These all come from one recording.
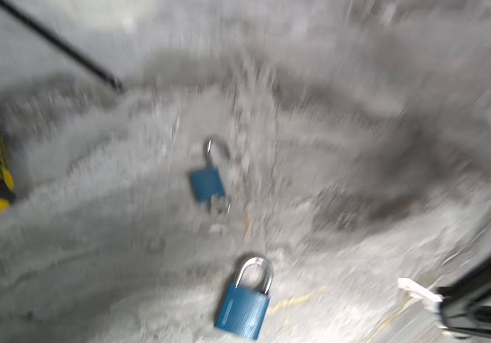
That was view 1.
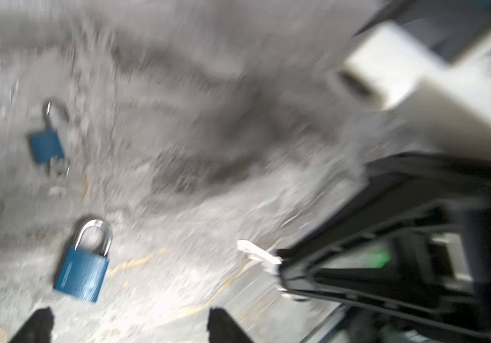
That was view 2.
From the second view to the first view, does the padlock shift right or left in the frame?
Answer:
right
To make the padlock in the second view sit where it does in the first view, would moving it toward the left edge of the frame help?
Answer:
no
